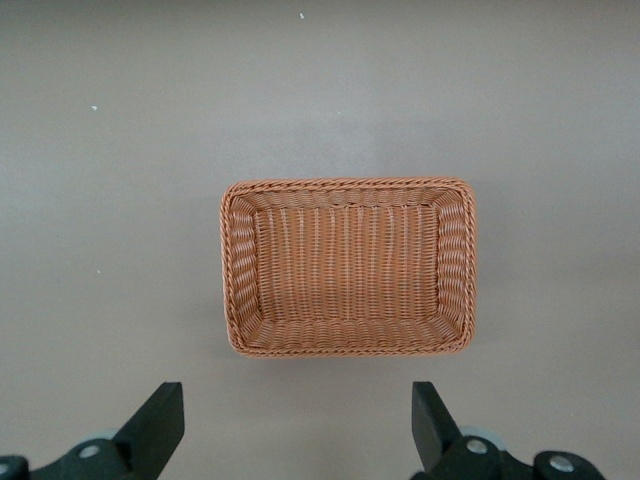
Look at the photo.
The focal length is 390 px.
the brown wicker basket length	13.4 inches.
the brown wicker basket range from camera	23.0 inches.
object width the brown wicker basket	9.5 inches.
